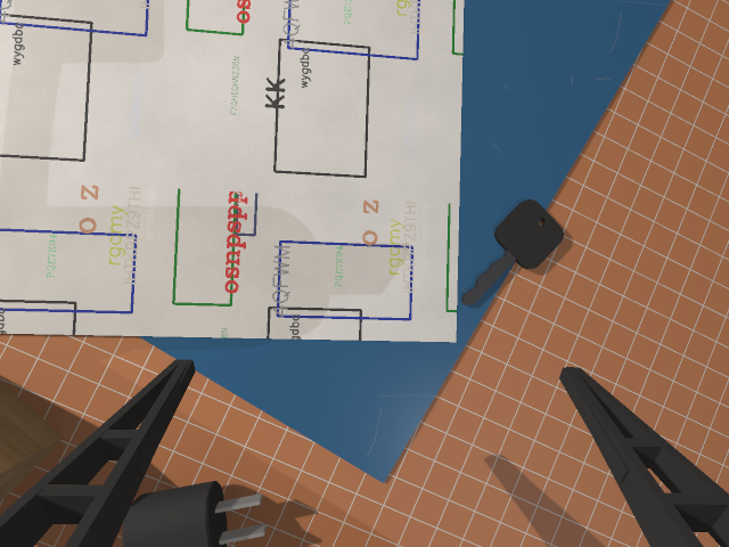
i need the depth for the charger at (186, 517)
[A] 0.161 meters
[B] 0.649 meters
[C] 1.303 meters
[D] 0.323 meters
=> [A]
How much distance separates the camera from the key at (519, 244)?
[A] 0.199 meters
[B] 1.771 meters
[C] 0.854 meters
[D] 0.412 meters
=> [A]
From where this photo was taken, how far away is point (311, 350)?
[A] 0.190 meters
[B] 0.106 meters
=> [A]
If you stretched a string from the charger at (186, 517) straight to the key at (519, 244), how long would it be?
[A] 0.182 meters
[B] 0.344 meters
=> [A]
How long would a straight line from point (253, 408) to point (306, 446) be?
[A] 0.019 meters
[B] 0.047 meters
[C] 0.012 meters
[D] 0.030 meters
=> [D]
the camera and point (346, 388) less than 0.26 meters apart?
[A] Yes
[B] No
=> [A]
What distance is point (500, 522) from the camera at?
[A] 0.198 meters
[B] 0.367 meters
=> [A]
